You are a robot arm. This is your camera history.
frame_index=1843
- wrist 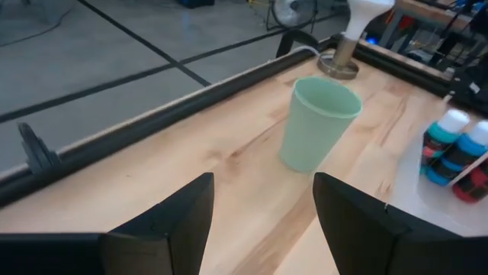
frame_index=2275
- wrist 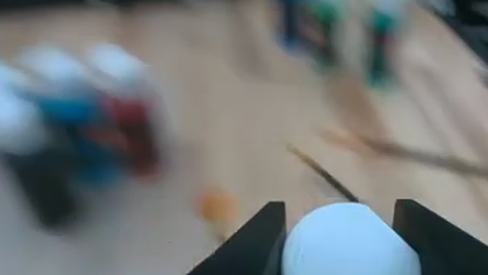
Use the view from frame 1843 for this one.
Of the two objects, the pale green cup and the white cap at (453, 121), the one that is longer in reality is the pale green cup.
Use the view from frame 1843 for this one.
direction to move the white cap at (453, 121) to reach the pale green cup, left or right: left
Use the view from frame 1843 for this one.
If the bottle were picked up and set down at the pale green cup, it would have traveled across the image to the left.
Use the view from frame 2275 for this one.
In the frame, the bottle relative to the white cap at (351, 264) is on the left.
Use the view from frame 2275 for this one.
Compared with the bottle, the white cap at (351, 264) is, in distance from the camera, closer.
